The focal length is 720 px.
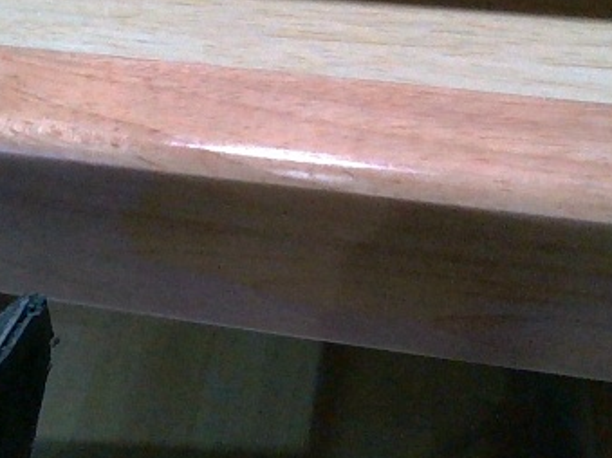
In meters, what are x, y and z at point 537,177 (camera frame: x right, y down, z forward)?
(0.030, -0.007, 0.093)

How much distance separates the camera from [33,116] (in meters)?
0.100

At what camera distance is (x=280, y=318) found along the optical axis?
12.6 centimetres

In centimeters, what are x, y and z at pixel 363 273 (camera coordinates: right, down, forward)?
(0.9, 0.6, 11.0)

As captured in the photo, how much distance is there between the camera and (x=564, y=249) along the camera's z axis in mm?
98

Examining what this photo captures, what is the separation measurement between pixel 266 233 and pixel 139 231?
0.81 inches

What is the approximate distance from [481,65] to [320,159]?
0.052 m

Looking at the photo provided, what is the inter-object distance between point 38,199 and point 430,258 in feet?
0.194

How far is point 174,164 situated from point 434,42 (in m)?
0.064

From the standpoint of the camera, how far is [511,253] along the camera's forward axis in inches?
3.95

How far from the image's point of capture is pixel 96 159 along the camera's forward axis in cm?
9.9

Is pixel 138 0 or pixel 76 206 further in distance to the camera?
pixel 138 0

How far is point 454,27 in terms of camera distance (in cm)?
13.9

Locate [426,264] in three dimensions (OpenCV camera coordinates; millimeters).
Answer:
(17, 5, 106)

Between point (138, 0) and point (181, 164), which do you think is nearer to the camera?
point (181, 164)

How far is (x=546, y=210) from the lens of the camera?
93mm

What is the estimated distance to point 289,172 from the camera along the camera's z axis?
0.313ft

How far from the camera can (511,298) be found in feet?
0.359

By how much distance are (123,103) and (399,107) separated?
0.039 m

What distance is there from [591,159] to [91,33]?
94 mm

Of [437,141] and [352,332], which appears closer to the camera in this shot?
[437,141]
